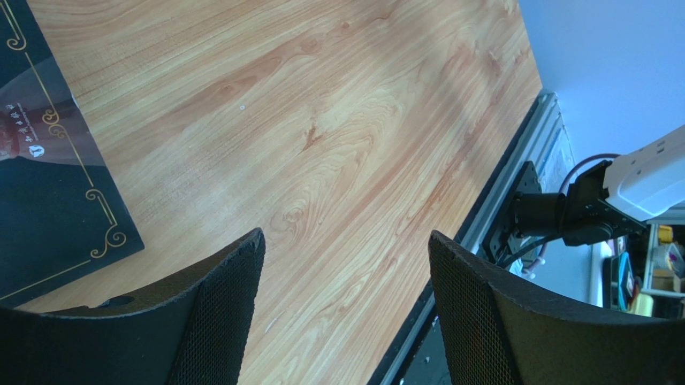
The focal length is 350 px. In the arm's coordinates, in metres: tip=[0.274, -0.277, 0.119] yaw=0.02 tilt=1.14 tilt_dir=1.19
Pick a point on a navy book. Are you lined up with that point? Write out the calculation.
Navy book: at (67, 228)
Going straight down, the gripper lands at: (238, 236)
Gap right in the picture ≈ -0.092 m
Gap up in the picture ≈ 0.004 m
Picture right, in the arm's axes = (cos(yaw), sin(yaw)) = (cos(0.02), sin(0.02)) = (1.000, 0.020)
Picture up, in the arm's axes = (-sin(yaw), cos(yaw)) = (-0.020, 1.000)
Move = gap right × picture right + gap up × picture up = -0.092 × (1.000, 0.020) + 0.004 × (-0.020, 1.000) = (-0.092, 0.002) m
New position = tip + move = (0.274, -0.277) + (-0.092, 0.002) = (0.182, -0.275) m
Length of the move = √((-0.092)² + 0.002²) = 0.092 m
Lined up (within 0.02 m)? 0.092 ≥ 0.02, so no
